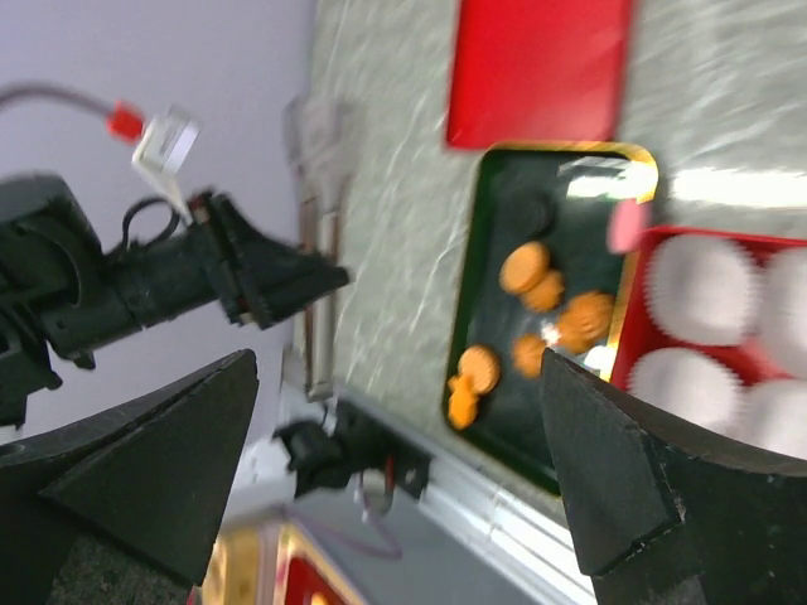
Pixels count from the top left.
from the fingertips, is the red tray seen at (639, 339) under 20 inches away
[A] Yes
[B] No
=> [A]
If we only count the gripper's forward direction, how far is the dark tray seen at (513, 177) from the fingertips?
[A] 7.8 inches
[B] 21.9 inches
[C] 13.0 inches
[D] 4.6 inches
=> [C]
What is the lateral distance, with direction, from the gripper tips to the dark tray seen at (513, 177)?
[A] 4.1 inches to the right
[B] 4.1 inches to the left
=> [A]
